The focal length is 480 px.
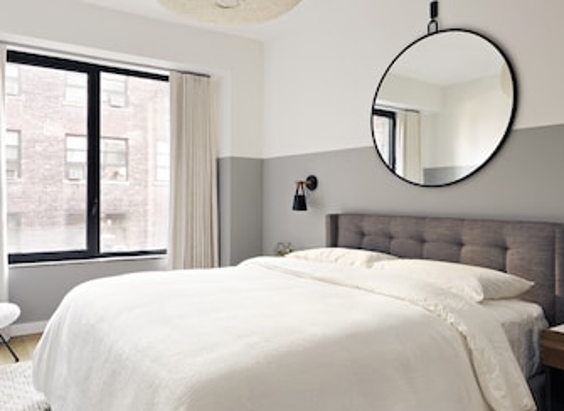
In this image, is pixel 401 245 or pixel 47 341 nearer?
pixel 47 341

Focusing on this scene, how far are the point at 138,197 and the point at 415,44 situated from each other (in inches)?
111

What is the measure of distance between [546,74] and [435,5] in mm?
940

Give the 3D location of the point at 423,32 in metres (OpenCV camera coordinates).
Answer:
(0.98, -1.21, 3.43)

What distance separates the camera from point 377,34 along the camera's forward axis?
377 centimetres

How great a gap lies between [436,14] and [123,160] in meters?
2.97

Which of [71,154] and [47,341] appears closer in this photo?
[47,341]

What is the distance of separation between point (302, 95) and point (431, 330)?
3.04 metres

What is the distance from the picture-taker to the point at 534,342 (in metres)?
2.46

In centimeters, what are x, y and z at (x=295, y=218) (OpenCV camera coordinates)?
(11, 12, 468)

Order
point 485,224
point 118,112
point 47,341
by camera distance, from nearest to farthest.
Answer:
point 47,341 < point 485,224 < point 118,112

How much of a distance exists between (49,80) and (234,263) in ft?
8.07

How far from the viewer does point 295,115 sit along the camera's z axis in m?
4.66

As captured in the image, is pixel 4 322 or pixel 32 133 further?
pixel 32 133

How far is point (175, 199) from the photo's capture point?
15.3 ft

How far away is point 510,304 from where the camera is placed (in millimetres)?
2564

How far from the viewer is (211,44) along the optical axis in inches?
184

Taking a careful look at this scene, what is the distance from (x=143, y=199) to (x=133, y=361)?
316 cm

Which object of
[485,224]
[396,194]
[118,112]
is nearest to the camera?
[485,224]

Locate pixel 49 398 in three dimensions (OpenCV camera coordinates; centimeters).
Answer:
(-119, 98, 235)

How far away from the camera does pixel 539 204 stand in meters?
2.83

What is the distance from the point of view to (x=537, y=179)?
2.84 metres

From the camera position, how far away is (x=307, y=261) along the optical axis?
3247mm
